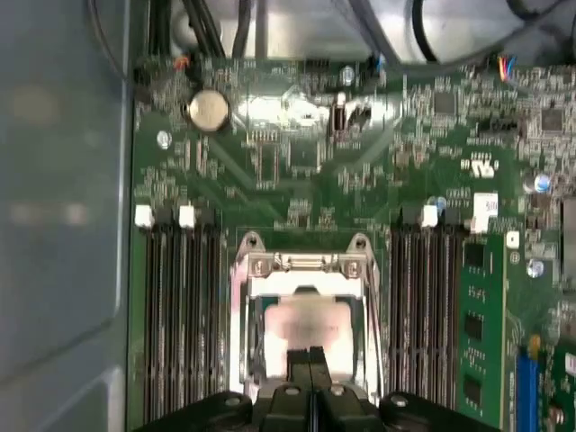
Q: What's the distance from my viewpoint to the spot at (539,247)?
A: The spot at (539,247) is at a depth of 186 millimetres.
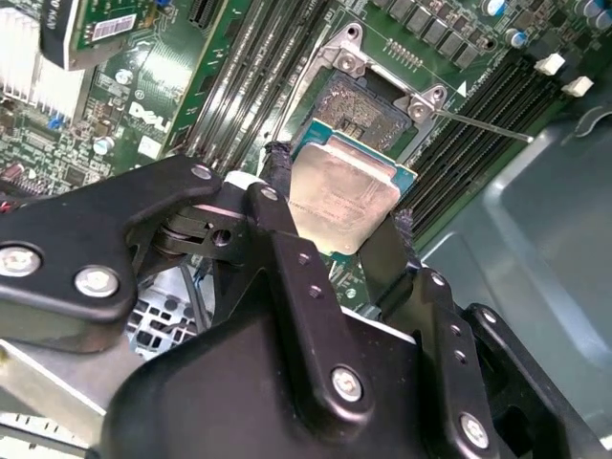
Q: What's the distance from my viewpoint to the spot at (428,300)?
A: The spot at (428,300) is at a depth of 107 millimetres.
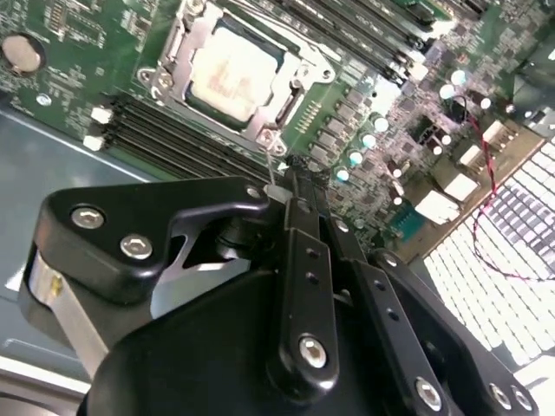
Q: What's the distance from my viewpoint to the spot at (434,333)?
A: The spot at (434,333) is at a depth of 94 millimetres.
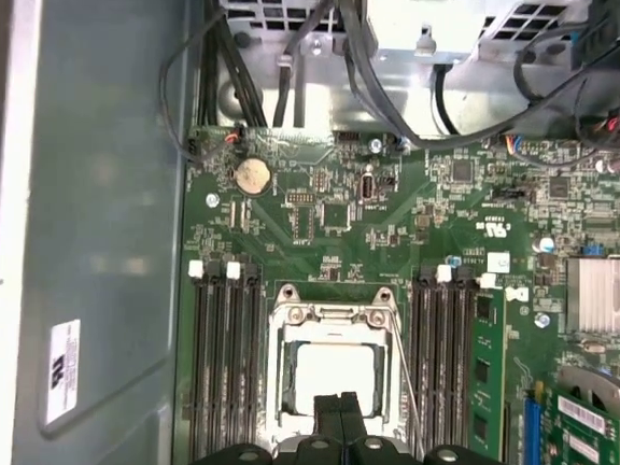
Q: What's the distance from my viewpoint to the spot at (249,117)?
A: The spot at (249,117) is at a depth of 262 millimetres.
